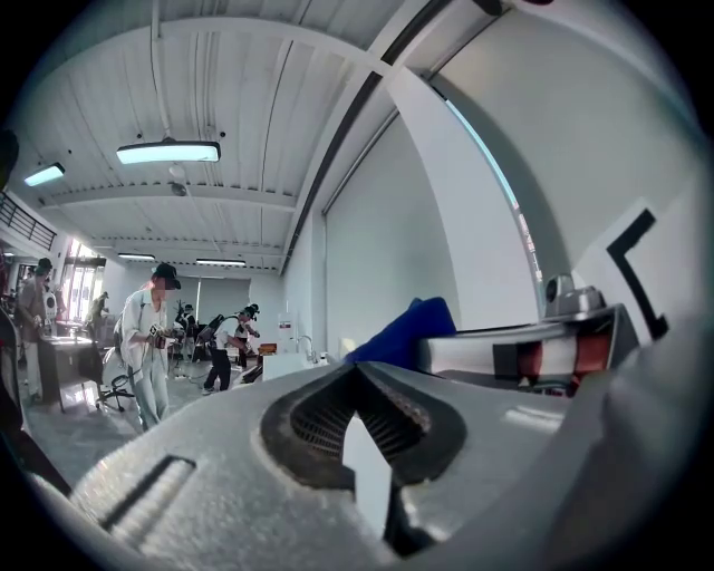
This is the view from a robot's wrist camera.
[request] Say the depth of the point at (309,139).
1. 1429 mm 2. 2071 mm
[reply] 1
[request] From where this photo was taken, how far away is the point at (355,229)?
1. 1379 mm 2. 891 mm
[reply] 1
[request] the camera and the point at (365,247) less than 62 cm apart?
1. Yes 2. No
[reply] 2
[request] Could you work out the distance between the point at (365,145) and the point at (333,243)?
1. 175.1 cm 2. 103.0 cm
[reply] 2
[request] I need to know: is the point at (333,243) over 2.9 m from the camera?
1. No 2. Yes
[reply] 1
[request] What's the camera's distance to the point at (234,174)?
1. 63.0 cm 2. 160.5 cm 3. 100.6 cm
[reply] 2
